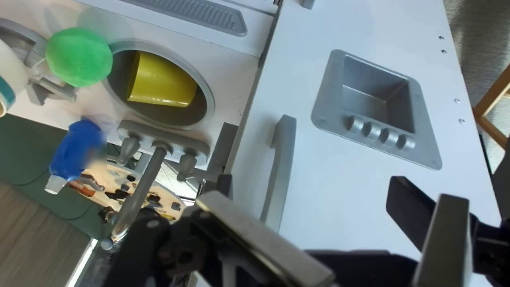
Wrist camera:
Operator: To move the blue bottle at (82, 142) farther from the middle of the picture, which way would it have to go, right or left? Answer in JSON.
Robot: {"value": "left"}
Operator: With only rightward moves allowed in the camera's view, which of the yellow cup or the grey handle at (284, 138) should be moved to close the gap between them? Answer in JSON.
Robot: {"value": "the yellow cup"}
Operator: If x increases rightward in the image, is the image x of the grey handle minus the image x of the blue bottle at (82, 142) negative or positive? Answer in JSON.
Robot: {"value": "positive"}
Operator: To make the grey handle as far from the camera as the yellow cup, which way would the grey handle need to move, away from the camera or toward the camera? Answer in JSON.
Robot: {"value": "away from the camera"}
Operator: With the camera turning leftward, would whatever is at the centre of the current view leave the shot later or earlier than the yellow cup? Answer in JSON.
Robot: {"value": "earlier"}
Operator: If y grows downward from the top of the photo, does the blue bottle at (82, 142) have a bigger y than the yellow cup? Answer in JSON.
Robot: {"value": "yes"}
